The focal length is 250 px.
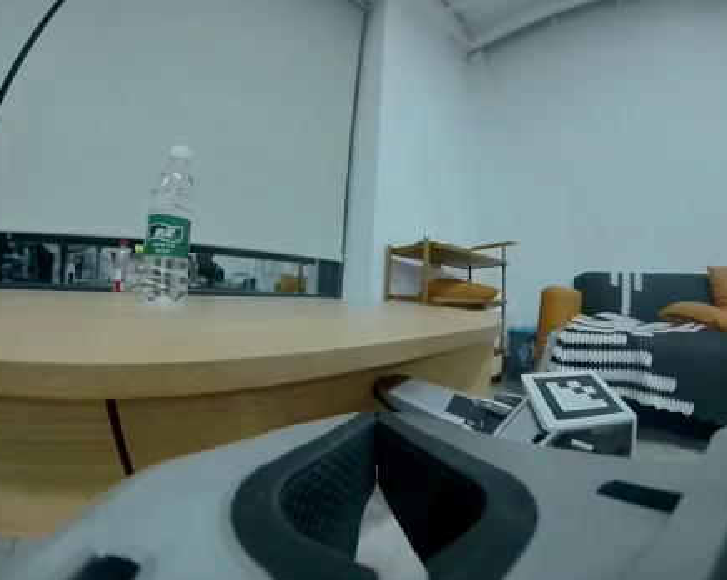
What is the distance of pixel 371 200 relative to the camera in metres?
1.155

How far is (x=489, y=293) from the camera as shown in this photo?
3.827 ft

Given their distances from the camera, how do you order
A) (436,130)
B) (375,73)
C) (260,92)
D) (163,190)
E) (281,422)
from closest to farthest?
(281,422) → (163,190) → (260,92) → (375,73) → (436,130)

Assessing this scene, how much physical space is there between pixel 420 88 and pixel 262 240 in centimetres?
133.2

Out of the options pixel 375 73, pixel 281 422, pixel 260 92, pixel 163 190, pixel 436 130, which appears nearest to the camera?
pixel 281 422

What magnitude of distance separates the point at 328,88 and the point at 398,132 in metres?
0.475

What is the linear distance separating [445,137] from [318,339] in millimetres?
1734

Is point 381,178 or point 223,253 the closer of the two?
point 223,253

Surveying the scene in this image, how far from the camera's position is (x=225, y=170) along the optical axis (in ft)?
3.063

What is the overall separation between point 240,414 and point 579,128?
6.977ft

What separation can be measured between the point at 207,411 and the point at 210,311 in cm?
19.2

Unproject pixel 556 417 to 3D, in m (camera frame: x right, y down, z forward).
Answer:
(0.106, 0.071, 0.108)

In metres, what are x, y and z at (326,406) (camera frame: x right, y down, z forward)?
(-0.024, 0.076, 0.154)

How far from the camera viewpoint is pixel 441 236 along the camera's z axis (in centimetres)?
142.2

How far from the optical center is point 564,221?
50.79 inches

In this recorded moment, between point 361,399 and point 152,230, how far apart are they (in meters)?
0.340

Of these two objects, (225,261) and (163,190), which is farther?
(225,261)

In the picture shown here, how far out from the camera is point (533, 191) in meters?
1.444

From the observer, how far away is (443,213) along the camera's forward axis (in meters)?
1.425

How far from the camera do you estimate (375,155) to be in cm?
114.5

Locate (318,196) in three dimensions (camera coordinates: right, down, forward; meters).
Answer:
(-0.225, -0.463, 1.199)

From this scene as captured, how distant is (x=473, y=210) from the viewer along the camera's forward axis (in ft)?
5.363

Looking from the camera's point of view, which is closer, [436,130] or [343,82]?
[343,82]
